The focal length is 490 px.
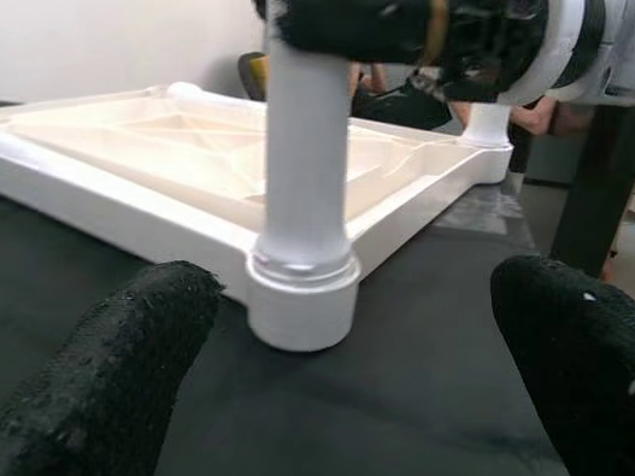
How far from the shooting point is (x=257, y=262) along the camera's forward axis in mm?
248

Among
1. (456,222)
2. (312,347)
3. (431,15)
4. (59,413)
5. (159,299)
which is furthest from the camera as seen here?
(456,222)

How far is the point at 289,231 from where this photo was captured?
234 mm

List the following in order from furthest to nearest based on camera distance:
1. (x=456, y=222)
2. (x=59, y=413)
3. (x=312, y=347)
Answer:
(x=456, y=222), (x=312, y=347), (x=59, y=413)

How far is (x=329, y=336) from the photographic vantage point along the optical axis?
263 mm

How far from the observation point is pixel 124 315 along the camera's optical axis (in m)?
0.073

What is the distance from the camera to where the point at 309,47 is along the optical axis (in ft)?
0.627

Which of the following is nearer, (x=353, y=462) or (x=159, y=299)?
(x=159, y=299)

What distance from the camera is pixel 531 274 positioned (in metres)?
0.091

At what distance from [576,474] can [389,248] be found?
0.912 feet

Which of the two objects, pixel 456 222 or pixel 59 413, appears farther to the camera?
pixel 456 222

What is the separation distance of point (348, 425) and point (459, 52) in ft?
0.565

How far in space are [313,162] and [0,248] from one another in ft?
0.786

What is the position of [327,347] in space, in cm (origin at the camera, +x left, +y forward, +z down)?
(-0.5, 26.7, 5.9)

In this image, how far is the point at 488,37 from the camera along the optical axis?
0.199 metres

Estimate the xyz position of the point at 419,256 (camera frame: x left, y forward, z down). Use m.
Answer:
(-0.078, 0.380, 0.014)

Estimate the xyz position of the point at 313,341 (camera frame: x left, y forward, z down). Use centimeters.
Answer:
(0.2, 26.0, 5.5)

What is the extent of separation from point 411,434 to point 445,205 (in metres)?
0.265

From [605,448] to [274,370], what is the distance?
0.199 m

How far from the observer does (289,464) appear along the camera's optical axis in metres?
0.207

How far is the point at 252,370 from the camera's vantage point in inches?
9.91

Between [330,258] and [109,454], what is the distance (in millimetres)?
186
